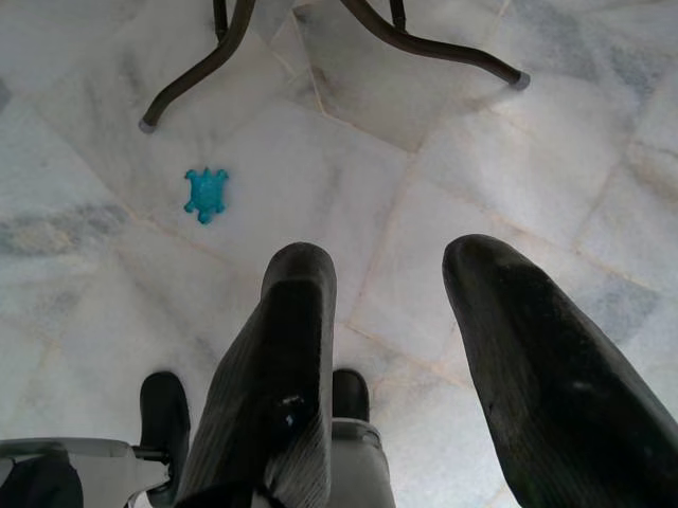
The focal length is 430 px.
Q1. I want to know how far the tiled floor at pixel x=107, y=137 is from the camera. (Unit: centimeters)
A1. about 71 cm

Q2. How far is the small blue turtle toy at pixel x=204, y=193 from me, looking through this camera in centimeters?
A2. about 66 cm

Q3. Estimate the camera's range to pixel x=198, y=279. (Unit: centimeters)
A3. about 65 cm

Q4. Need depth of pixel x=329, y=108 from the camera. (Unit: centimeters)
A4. about 68 cm

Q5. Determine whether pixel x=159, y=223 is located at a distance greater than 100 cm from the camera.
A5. nope

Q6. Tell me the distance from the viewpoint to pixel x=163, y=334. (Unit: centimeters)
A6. about 65 cm

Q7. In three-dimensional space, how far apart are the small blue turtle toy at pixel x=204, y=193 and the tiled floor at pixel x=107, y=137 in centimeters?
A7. about 21 cm

